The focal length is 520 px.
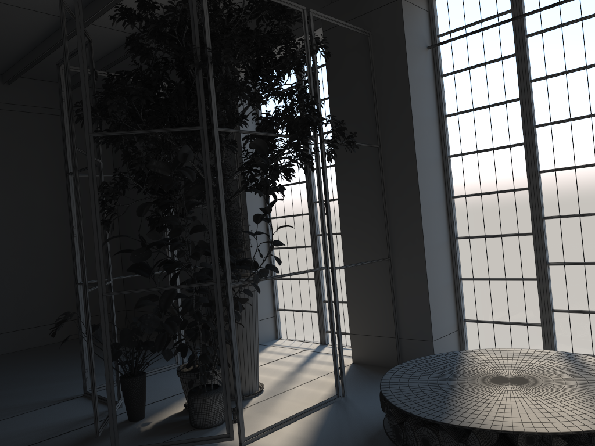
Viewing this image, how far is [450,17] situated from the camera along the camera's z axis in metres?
5.21

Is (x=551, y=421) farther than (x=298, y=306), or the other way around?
(x=298, y=306)

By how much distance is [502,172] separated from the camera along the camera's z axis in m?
4.94

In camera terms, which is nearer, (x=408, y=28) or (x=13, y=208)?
(x=408, y=28)

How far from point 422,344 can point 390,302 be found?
50cm

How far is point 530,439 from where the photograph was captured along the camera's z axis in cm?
268

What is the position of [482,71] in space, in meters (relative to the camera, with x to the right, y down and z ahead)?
(1.80, -1.47, 5.02)

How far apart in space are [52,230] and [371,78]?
19.7 ft

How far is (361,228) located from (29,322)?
579 cm

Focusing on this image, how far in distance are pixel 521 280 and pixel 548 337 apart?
0.55m

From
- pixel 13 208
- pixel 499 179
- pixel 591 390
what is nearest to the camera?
pixel 591 390

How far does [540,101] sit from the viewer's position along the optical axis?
4672 mm

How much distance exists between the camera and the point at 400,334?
5145mm

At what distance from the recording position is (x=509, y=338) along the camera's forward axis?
16.3ft

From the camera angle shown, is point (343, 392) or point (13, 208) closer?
point (343, 392)

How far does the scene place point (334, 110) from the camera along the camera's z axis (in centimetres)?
556

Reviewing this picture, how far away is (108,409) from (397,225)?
9.98ft

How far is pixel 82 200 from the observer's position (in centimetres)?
888

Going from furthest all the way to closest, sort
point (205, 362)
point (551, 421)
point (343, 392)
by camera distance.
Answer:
point (343, 392), point (205, 362), point (551, 421)

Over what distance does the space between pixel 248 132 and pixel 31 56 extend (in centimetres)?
505

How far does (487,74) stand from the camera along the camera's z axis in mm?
4990

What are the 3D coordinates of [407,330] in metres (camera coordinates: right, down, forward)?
(1.09, 1.06, 5.09)

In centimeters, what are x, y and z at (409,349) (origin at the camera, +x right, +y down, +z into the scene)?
(110, 125, 508)
